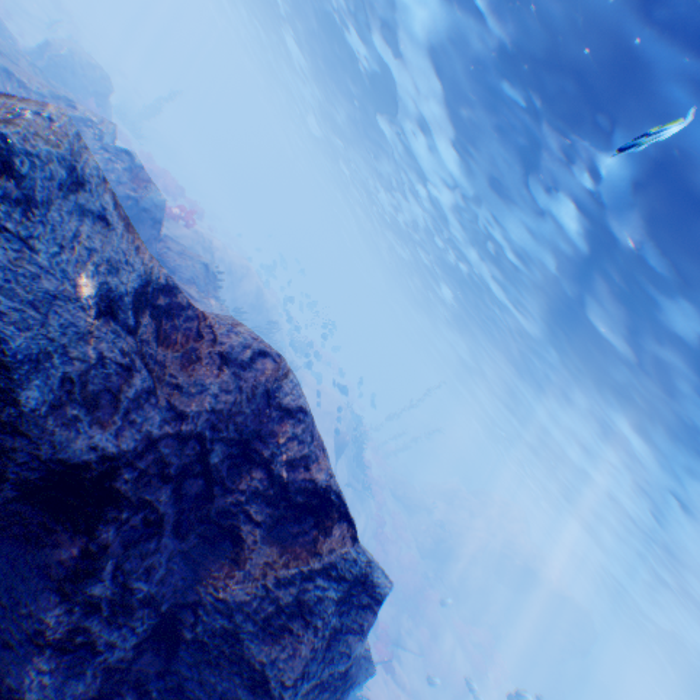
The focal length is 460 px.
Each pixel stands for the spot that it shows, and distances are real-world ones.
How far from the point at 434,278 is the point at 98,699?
102ft

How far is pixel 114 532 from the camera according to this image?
307 cm

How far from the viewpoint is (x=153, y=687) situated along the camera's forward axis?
11.4 feet

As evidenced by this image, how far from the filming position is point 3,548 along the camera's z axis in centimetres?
290

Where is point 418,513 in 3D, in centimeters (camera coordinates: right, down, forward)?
(483, 1147, 3405)

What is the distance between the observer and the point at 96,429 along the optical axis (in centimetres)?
290

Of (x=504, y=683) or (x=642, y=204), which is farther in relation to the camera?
(x=504, y=683)

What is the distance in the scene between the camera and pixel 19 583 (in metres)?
2.91

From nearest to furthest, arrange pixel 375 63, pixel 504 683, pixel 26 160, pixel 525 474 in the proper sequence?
pixel 26 160 < pixel 375 63 < pixel 504 683 < pixel 525 474

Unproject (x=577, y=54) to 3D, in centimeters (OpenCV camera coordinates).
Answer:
(434, -568, 874)

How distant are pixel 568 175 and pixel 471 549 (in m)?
29.3

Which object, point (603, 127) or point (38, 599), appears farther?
point (603, 127)

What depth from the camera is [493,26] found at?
10.4 metres

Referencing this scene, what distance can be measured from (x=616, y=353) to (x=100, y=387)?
1541 centimetres

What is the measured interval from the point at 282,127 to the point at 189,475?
237 feet

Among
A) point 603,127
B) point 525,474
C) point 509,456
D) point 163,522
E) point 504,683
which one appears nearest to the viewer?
point 163,522

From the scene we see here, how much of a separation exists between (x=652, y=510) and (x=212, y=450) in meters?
22.5

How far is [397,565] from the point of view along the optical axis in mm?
28505

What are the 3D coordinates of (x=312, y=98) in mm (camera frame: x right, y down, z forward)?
(-2816, -19058, 33783)

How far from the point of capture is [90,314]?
9.58 feet

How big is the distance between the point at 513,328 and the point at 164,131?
1731 inches

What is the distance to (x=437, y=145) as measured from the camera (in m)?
17.6

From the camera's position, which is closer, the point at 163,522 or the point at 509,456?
the point at 163,522
